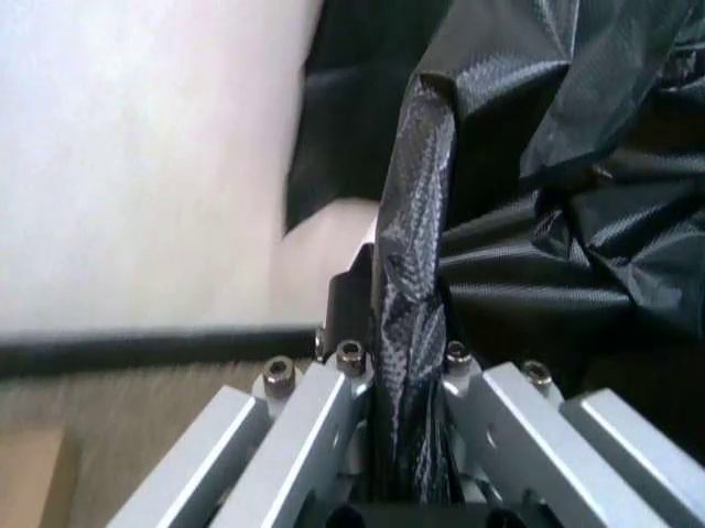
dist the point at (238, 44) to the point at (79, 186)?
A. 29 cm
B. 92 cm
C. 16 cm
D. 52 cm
C
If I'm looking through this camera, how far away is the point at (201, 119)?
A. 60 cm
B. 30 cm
B
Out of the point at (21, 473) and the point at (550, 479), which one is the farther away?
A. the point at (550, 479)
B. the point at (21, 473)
B
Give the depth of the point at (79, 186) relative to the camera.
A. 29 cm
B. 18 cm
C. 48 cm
A
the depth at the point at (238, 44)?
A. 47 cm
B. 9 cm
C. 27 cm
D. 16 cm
C
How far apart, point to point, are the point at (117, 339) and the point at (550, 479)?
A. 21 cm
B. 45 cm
B
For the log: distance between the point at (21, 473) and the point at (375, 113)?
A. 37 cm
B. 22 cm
A
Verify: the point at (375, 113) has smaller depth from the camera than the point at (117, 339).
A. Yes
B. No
A
